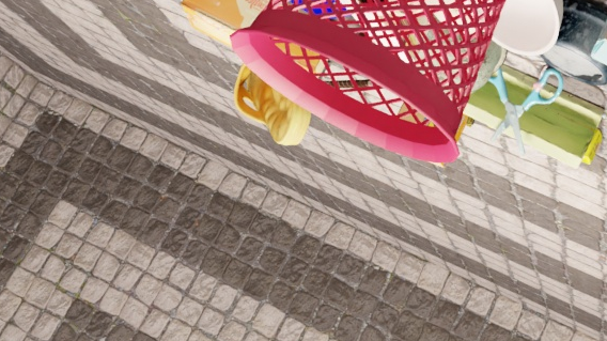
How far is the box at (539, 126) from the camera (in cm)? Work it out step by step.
Edge pixels: (473, 93), (597, 149)
True size: about 16.6 cm
Size in pixels = sqrt((597 - 473)^2 + (149 - 93)^2) = 136 px
Focal length: about 980 px
Distance from the camera = focal length * true size / size in pixels = 980 * 16.6 / 136 = 119.6 cm
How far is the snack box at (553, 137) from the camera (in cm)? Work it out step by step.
Edge pixels: (519, 121), (600, 144)
True size: about 10.7 cm
Size in pixels = sqrt((600 - 519)^2 + (144 - 121)^2) = 84 px
Distance from the camera = focal length * true size / size in pixels = 980 * 10.7 / 84 = 124.8 cm
